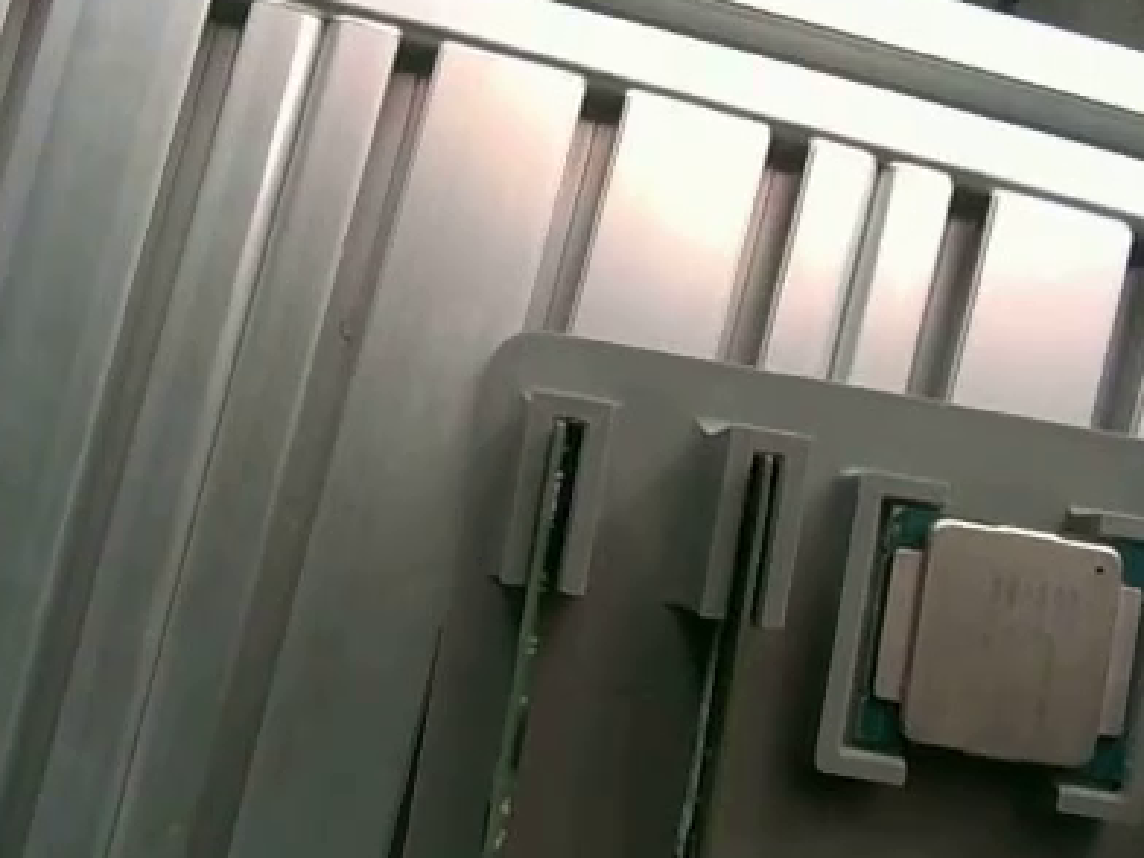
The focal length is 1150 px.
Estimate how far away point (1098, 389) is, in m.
0.245
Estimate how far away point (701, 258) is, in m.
0.239
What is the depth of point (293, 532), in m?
0.236
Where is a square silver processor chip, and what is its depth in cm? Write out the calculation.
Pixel: (1017, 623)
Edge pixels: (994, 757), (1030, 533)
Apparent size = sqrt((1030 - 994)^2 + (757 - 533)^2) = 227 px
Actual size ≈ 4.3 cm
Distance from the camera = focal length * actual size / apparent size = 1150 * 4.3 / 227 = 21.8 cm
